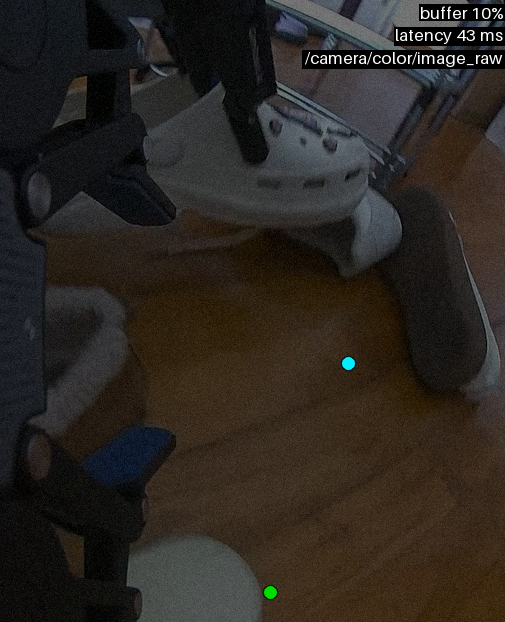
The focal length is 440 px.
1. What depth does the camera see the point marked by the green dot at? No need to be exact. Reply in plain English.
From where the picture was taken, the point marked by the green dot is about 229 millimeters away.
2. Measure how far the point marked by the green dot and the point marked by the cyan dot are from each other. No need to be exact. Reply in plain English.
The straight-line distance between the point marked by the green dot and the point marked by the cyan dot is 197 millimeters.
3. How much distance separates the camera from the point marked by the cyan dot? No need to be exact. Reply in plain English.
The point marked by the cyan dot sits 364 millimeters from the camera.
